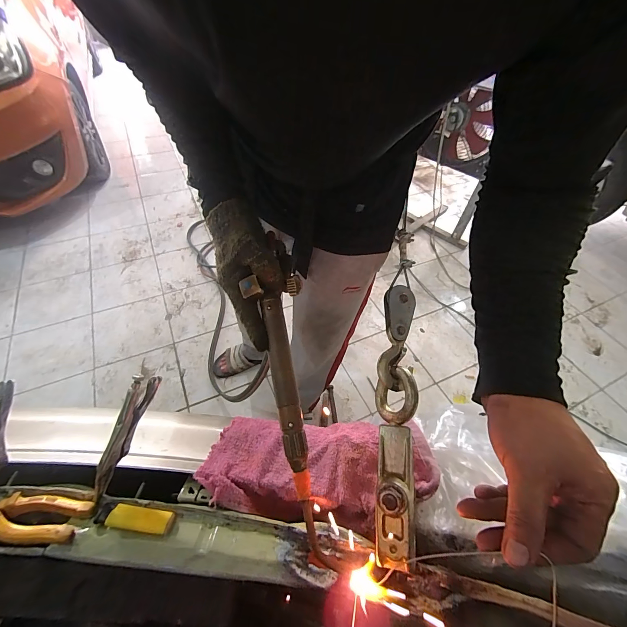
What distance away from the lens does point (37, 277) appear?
168.0 centimetres

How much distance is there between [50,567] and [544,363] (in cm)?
58.4

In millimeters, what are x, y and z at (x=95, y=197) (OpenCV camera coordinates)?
(-1554, -830, 2192)

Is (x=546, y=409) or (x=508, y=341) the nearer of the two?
(x=546, y=409)

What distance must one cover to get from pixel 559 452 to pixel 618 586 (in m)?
0.21

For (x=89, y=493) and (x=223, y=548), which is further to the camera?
(x=89, y=493)

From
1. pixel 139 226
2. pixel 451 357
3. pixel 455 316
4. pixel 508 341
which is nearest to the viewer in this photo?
pixel 508 341

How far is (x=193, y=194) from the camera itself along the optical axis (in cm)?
219.3

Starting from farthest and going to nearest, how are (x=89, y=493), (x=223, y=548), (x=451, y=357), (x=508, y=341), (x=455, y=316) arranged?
(x=455, y=316) → (x=451, y=357) → (x=89, y=493) → (x=223, y=548) → (x=508, y=341)

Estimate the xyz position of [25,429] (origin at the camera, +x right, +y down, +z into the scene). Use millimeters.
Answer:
(-414, 168, 443)

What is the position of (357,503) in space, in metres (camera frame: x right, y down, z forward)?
(0.057, 0.243, 0.394)

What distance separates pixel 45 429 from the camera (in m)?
0.46

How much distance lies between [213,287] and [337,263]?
117.7 centimetres

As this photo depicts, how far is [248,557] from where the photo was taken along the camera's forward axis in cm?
32.6

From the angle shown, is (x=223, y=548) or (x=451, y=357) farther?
(x=451, y=357)

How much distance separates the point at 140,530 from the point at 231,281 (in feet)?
0.97

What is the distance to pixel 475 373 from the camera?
4.269 feet

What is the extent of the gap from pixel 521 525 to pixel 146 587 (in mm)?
418

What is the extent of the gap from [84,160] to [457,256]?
234.9cm

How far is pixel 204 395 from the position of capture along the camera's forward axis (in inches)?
47.77

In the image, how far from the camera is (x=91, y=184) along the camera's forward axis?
2265 mm

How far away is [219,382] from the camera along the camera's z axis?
1.24 metres

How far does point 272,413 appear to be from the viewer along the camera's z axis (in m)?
1.17
